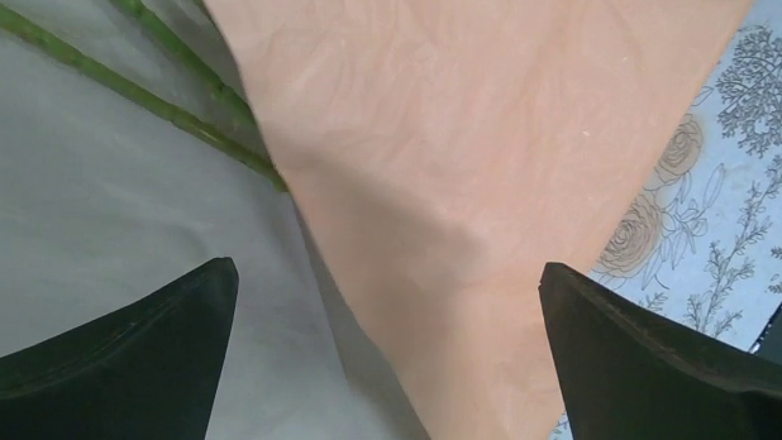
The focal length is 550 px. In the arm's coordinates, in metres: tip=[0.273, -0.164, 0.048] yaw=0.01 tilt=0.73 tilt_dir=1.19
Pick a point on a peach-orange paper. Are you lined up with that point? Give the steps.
Peach-orange paper: at (480, 39)
Where the gripper would land, going straight down: (354, 234)
Error right in the image: about 0.040 m
Error up in the image: about 0.065 m
Image right, in the arm's axes = (cos(yaw), sin(yaw)) = (cos(0.01), sin(0.01)) = (1.000, 0.010)
Image up, in the arm's axes = (-sin(yaw), cos(yaw)) = (-0.010, 1.000)
Move = error right * image right + error up * image up = 0.040 * (1.000, 0.010) + 0.065 * (-0.010, 1.000) = (0.039, 0.065) m
New position = tip + move = (0.273, -0.164) + (0.039, 0.065) = (0.312, -0.099) m
Distance to move = sqrt(0.039^2 + 0.065^2) = 0.076 m
Lined up (within 0.02 m)? 0.076 >= 0.02, so no
